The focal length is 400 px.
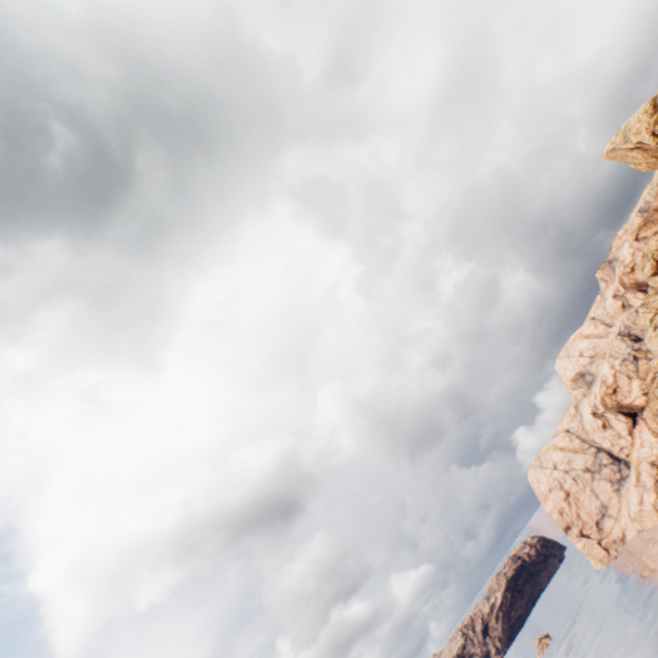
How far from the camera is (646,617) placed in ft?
229

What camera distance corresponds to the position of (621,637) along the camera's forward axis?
2894 inches

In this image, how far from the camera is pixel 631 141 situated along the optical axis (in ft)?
196

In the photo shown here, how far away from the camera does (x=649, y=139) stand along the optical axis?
55.7m

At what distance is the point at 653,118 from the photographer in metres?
55.0

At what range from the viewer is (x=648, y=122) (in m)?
55.3

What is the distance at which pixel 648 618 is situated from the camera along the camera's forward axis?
68.9m
